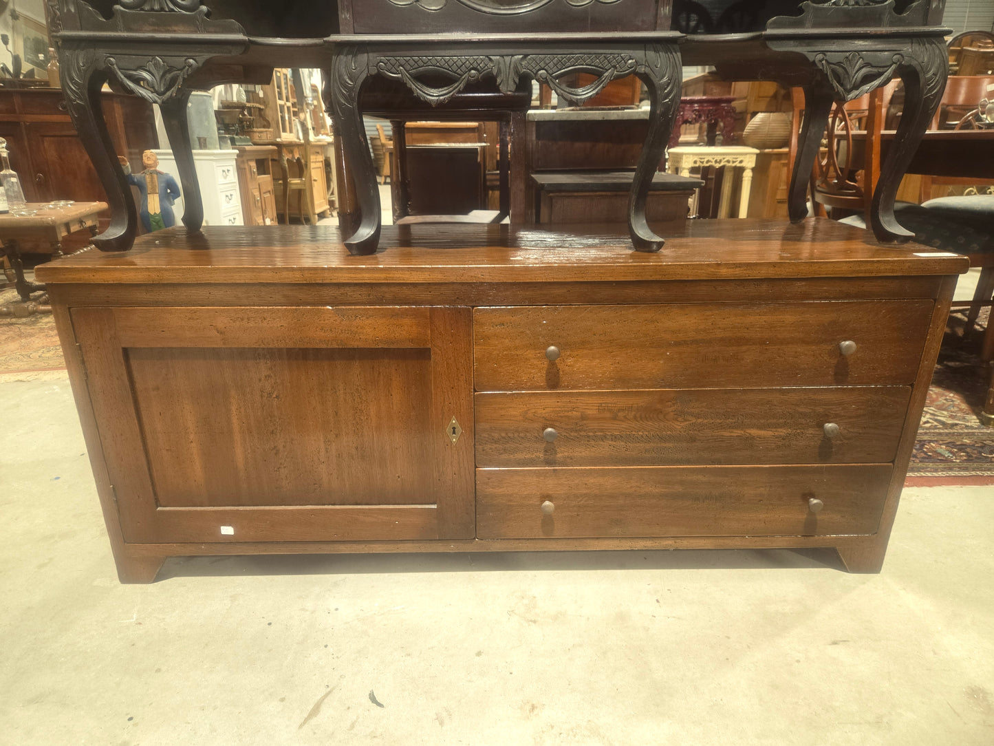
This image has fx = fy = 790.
What is the longest dimension of the wooden sideboard near (498, 386) in metres?
1.44 m.

Distance between the cabinet door panel near (284, 421) and the antique table leg near (658, 134) please
Give it in metres.
0.79 m.

what length is the cabinet door panel near (284, 421)
Give it in metres.
0.64 m.

Between the wooden sideboard near (498, 386) and the painted wooden figurine near (154, 192), how far is it in metres?
2.27 m.

What's the physical length of the wooden drawer near (700, 344) in metres?
0.73 m.

How big is the antique table leg near (658, 134) along its longest side in metres?
0.34 m.

